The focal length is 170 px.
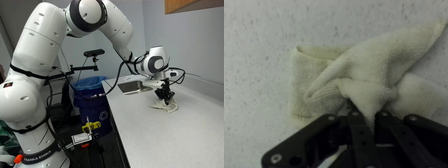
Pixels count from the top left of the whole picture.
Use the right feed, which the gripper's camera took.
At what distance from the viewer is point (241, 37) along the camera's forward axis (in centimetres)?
15.8

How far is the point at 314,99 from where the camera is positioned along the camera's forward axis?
0.151 metres

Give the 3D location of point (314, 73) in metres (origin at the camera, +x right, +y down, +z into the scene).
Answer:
(-0.020, -0.010, 0.156)

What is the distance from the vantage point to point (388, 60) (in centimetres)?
13.4

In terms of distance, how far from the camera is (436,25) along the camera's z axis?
142 millimetres

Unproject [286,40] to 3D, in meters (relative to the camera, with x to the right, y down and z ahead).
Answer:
(-0.046, -0.040, 0.157)

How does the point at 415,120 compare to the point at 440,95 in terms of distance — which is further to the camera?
the point at 440,95

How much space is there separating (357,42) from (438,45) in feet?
0.232

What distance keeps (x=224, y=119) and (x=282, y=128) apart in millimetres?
71

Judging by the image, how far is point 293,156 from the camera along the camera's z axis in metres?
0.086

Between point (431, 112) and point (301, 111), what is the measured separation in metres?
0.116

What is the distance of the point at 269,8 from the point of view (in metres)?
0.147

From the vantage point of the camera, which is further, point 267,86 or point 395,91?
point 267,86

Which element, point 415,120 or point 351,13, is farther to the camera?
point 351,13

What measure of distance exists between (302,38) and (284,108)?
3.12 inches

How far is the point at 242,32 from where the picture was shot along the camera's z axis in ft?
0.512

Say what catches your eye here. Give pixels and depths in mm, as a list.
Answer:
- cloth [371,63]: 137 mm

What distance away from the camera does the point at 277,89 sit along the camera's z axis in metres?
0.177
